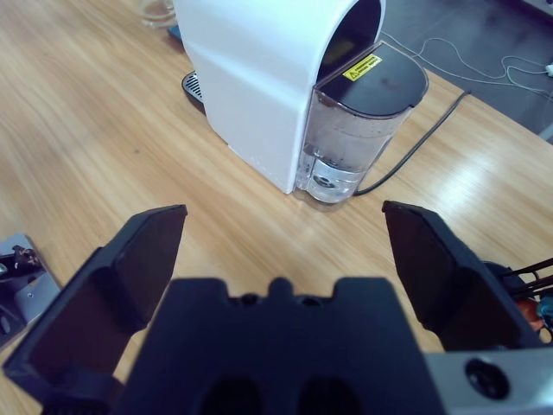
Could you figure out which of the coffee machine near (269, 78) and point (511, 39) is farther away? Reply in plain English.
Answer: That's point (511, 39).
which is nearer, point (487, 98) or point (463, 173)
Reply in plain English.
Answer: Should be point (463, 173).
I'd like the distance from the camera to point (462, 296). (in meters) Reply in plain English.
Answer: Maybe 0.07 m.
